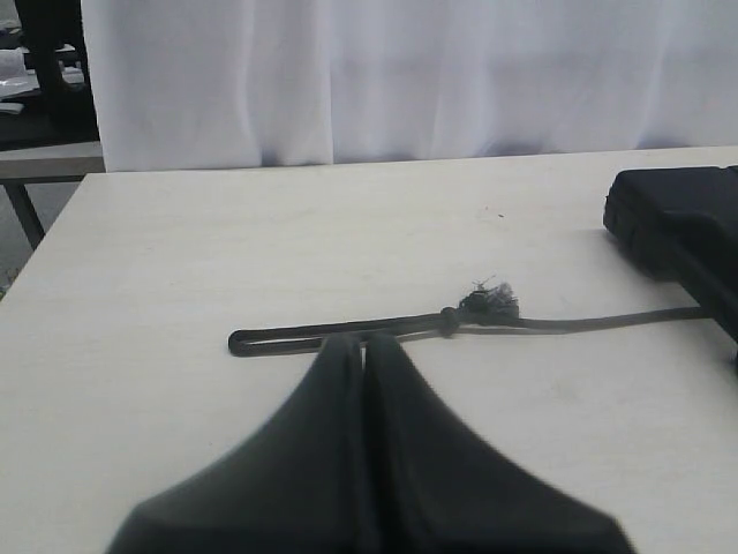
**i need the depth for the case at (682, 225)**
Around 43.5 cm

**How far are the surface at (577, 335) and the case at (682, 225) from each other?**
Around 11.5 cm

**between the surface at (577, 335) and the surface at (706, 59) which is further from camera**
The surface at (706, 59)

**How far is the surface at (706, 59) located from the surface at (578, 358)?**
Around 50.0 cm

